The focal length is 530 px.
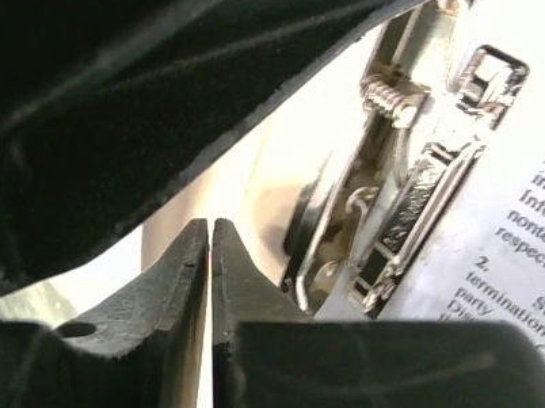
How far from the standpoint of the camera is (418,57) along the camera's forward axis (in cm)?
11.3

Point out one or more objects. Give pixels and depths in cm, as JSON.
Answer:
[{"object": "clip", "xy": [407, 182], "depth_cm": 12.2}]

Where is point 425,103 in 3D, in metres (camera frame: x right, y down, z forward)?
(0.032, -0.021, 0.115)

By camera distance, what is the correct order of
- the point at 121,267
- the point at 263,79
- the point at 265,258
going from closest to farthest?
1. the point at 263,79
2. the point at 265,258
3. the point at 121,267

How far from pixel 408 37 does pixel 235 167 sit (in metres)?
0.068

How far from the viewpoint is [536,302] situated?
11.1cm

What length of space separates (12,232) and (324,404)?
3.1cm

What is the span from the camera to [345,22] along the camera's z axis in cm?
5.9

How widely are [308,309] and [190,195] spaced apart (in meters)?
0.058

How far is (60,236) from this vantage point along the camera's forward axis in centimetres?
5.2

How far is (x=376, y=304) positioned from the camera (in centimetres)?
13.6

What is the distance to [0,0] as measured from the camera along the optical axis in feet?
0.105

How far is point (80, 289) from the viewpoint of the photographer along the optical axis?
25.8cm

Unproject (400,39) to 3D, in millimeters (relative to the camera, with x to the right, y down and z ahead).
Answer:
(27, -35, 114)

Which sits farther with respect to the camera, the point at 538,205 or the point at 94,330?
the point at 538,205

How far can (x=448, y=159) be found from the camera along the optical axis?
11.5cm

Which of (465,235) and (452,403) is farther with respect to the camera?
(465,235)
